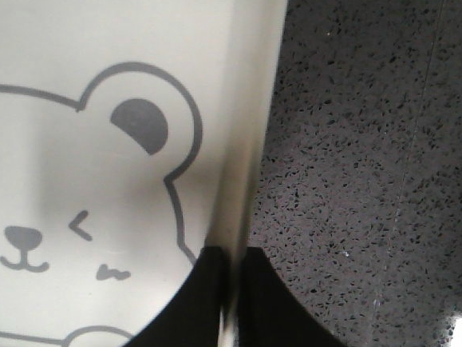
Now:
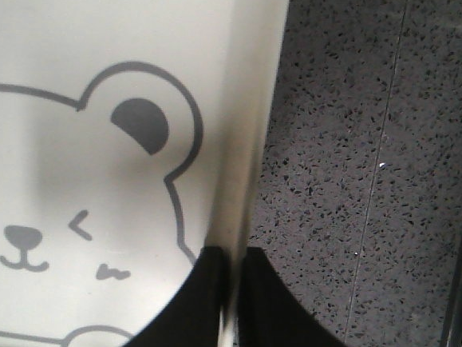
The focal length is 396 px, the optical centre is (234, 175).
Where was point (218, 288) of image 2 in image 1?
on the gripper
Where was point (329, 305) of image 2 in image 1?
[409, 52]
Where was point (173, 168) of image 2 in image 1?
moved
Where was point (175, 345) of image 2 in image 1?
on the gripper
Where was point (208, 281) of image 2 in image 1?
on the gripper
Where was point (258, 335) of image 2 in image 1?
on the gripper
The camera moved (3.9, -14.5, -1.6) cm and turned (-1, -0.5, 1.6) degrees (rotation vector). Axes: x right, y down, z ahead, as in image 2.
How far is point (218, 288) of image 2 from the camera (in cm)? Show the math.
In image 1: it moves with the camera, so can't triangulate
Estimated depth ≈ 9.4 cm
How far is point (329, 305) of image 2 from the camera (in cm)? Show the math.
In image 1: (409, 52)
Lens distortion: small
With the camera's turn undone = (409, 52) rotated by (1, 0.5, -1.6) degrees = (411, 39)
Parallax in y = 39 - 305 = -266 px
Pixels from centre = 39 - 175 = -136 px
Depth = (focal length * move down - pixels from centre * move ahead) / parallax = (396 * (-14.5) - (-136) * (-1.6)) / (-266) = (-5742 - 217.6) / (-266) = -5959.6 / (-266) = 22.4 cm
